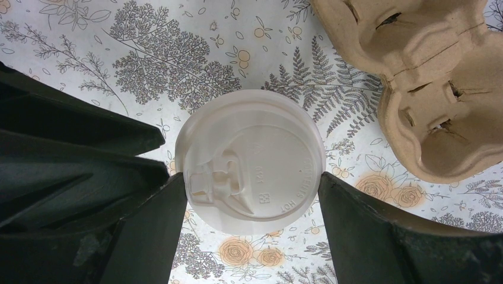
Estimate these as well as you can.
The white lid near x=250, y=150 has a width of 8 centimetres.
